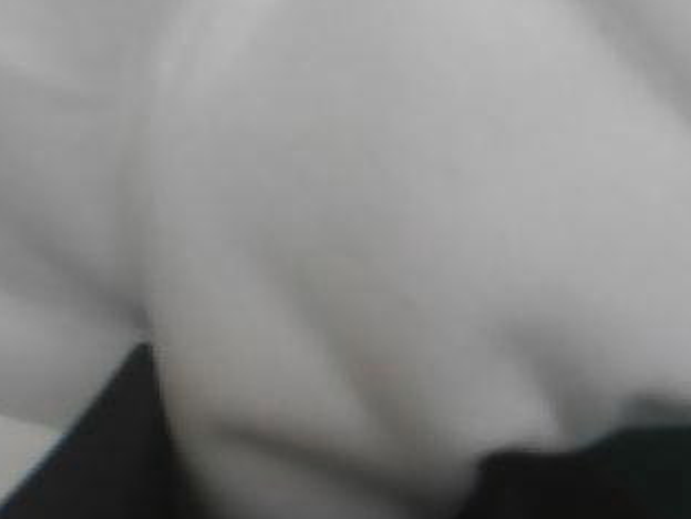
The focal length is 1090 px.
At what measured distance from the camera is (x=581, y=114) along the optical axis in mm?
108

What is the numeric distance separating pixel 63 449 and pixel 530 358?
4.4 cm

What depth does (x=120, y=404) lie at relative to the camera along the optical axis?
0.103 metres

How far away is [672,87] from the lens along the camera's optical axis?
0.109 meters

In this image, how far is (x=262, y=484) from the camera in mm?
105

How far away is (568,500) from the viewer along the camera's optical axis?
89 millimetres

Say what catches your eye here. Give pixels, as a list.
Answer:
- T-shirt (362, 98)

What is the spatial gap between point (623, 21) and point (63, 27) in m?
0.062

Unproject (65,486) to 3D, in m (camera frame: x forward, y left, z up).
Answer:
(0.090, 0.022, -0.018)

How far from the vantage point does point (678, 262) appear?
0.109 metres

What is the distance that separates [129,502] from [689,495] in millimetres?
62

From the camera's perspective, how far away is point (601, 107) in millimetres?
108

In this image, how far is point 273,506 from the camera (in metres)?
0.105

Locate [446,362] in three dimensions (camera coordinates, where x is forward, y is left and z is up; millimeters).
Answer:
(105, -9, -10)
